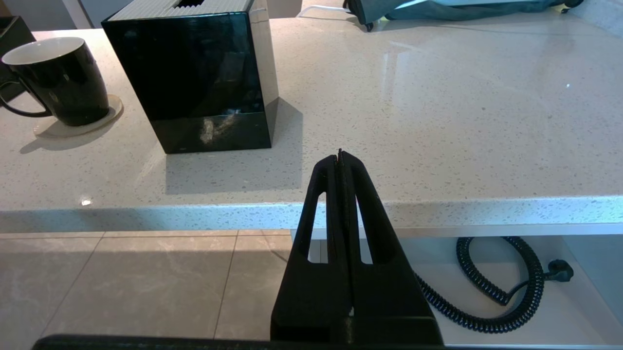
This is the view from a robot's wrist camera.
Q1. Camera-to-pixel (344, 29) range in cm? No need to be exact.
A1. Approximately 63 cm.

Q2. I need to know: is pixel (339, 52) nearer the camera than pixel (268, 261) is?
A2. Yes.

Q3. Distance of pixel (461, 256) from the lens in cm? No need to be exact.
A3. Approximately 71 cm.

